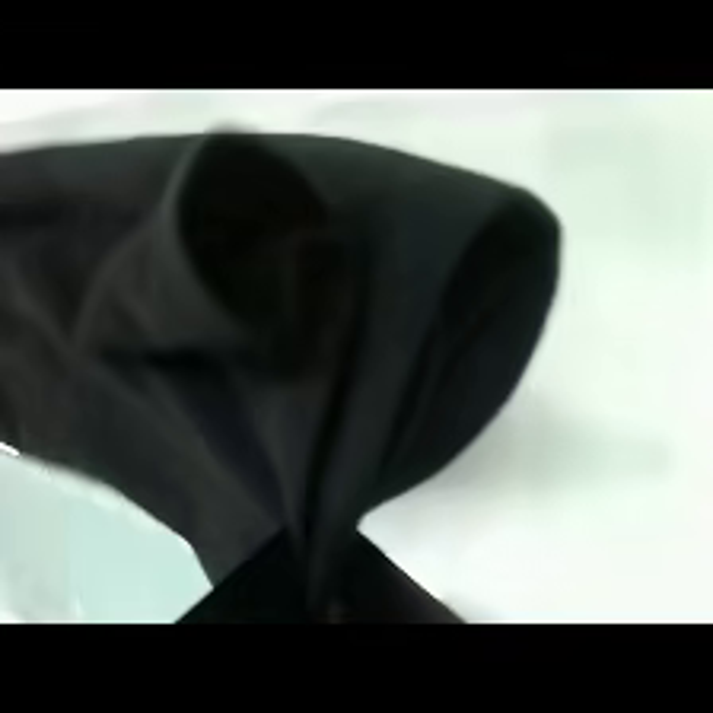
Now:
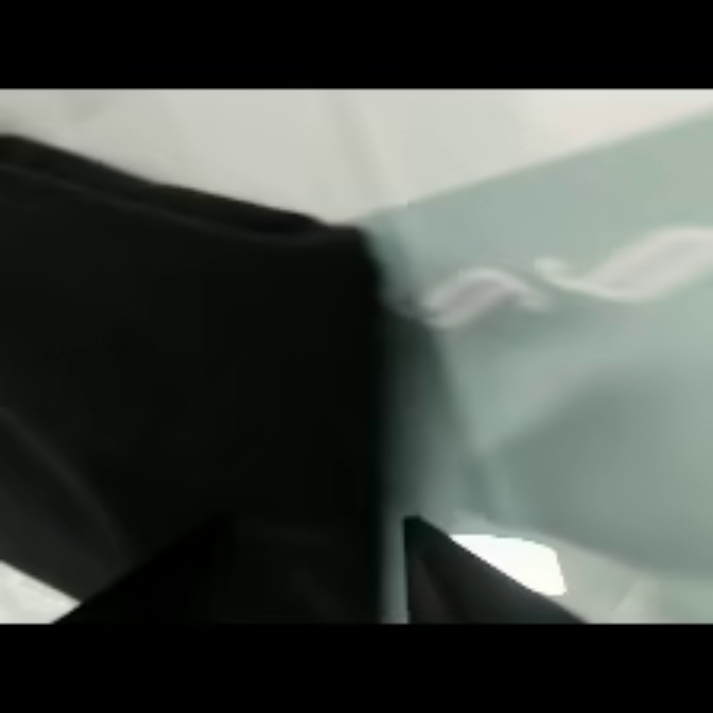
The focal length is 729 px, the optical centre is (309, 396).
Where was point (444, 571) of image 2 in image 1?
on the gripper
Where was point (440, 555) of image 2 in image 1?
on the gripper
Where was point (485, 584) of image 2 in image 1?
on the gripper
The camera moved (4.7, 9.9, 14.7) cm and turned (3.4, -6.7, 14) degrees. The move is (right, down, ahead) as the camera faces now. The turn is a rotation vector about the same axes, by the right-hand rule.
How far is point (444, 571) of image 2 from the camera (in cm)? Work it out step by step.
In image 1: it moves with the camera, so can't triangulate
Estimated depth ~ 16.0 cm
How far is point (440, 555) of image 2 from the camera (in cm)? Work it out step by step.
In image 1: it moves with the camera, so can't triangulate
Estimated depth ~ 16.8 cm
